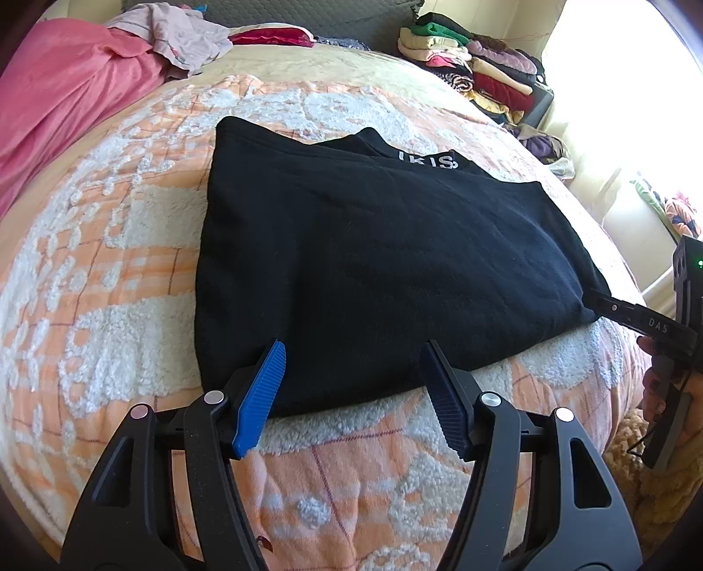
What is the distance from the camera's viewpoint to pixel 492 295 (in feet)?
0.553

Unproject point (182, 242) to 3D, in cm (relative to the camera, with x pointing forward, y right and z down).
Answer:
(16.2, -11.8, -2.6)

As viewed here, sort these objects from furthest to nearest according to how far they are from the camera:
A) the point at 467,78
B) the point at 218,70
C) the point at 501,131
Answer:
1. the point at 467,78
2. the point at 501,131
3. the point at 218,70

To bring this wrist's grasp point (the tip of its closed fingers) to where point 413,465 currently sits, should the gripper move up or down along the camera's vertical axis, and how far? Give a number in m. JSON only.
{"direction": "down", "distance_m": 0.062}

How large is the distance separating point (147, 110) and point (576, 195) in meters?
1.954

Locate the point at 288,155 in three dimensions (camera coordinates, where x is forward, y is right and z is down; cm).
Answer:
(19.9, -5.0, -10.2)

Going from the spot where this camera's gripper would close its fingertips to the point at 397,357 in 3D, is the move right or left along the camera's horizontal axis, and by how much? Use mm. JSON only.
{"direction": "right", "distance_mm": 24}

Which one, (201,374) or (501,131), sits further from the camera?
(501,131)

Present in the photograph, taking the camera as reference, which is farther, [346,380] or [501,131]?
[501,131]

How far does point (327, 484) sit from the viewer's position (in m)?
0.101

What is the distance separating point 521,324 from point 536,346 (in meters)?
0.042

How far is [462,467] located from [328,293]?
0.416ft

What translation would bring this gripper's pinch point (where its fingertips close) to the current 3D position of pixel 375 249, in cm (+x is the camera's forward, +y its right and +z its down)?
(2.8, 1.4, -5.3)

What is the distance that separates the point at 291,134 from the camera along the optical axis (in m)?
0.275

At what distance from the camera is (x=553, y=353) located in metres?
0.178

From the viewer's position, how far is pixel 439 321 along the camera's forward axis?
14.6 centimetres

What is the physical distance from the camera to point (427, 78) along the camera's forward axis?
0.889m

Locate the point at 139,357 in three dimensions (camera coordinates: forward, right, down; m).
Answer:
(0.109, -0.114, 0.041)

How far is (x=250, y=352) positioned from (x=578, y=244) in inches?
15.01

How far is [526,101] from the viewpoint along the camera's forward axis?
123.7cm

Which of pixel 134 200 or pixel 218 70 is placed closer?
pixel 134 200

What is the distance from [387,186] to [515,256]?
0.125m

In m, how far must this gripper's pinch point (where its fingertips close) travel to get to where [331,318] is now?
0.019

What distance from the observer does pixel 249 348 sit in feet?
0.367

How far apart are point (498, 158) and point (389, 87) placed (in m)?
0.377

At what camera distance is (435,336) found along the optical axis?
0.464ft

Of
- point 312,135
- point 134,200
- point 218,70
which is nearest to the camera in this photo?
point 134,200
